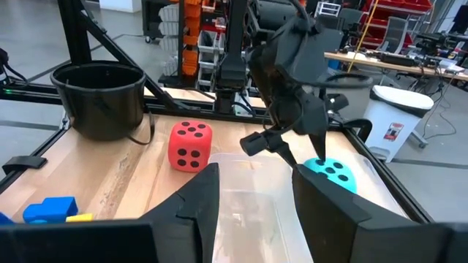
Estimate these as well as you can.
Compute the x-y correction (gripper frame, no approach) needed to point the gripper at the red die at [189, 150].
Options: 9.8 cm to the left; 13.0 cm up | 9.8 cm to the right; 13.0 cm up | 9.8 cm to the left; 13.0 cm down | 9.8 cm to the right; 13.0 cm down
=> 9.8 cm to the left; 13.0 cm down
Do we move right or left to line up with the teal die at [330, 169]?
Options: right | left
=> right
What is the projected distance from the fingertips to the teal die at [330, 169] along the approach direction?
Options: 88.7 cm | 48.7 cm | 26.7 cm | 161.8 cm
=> 26.7 cm
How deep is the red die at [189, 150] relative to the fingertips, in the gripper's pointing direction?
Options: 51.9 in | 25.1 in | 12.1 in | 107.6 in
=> 12.1 in
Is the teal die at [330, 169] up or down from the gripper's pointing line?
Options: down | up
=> down
